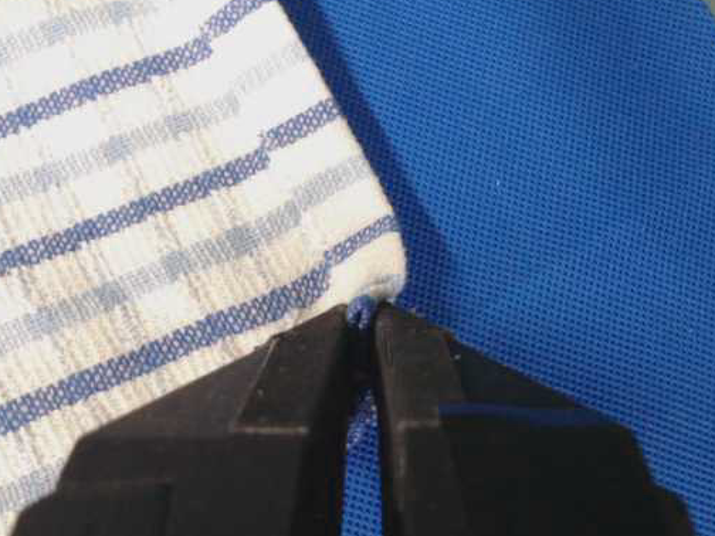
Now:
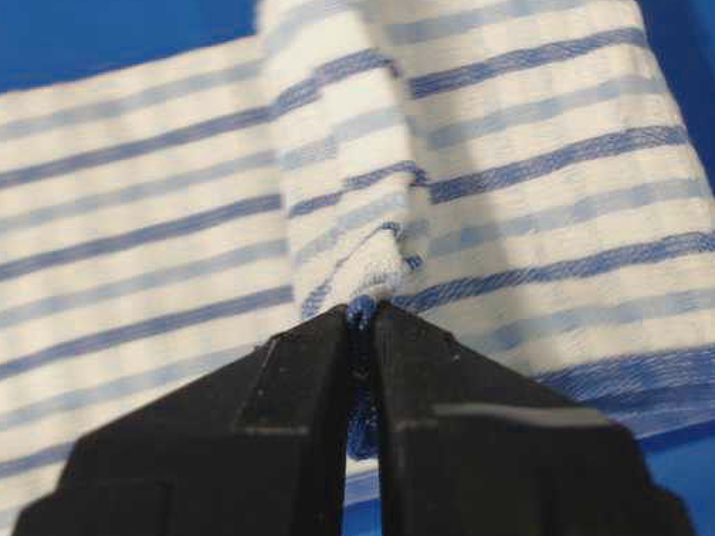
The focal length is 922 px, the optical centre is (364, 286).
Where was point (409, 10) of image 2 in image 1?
out of view
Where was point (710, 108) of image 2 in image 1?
out of view
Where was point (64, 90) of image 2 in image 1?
out of view
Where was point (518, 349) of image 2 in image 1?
out of view
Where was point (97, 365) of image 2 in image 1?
out of view
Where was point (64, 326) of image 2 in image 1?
out of view
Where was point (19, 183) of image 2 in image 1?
out of view
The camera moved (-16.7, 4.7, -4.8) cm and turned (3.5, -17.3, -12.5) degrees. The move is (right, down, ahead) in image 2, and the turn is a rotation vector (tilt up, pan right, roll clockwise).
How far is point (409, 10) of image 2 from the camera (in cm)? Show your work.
Match in image 1: out of view, so can't triangulate
Estimated depth ~ 25.6 cm
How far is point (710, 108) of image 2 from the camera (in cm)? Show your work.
Match in image 1: out of view, so can't triangulate
Estimated depth ~ 25.2 cm
